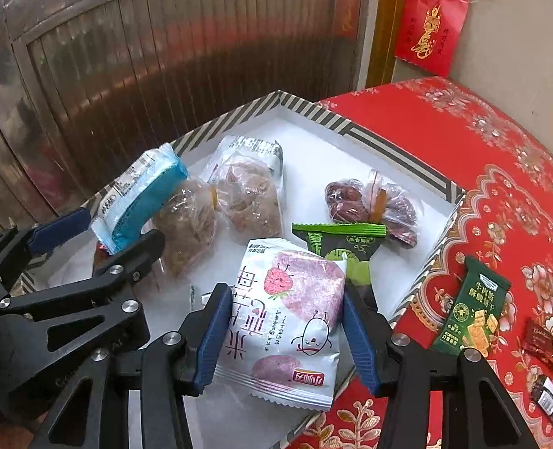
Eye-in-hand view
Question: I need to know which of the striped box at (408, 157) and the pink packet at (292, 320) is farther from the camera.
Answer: striped box

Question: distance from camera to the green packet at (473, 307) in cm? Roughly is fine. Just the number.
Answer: 14

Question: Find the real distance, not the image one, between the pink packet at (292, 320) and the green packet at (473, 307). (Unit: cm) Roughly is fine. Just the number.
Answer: 14

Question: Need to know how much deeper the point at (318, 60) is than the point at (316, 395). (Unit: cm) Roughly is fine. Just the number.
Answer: 43

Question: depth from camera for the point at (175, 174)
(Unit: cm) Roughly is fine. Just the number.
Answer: 15

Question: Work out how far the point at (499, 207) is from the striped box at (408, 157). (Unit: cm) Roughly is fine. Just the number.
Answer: 14

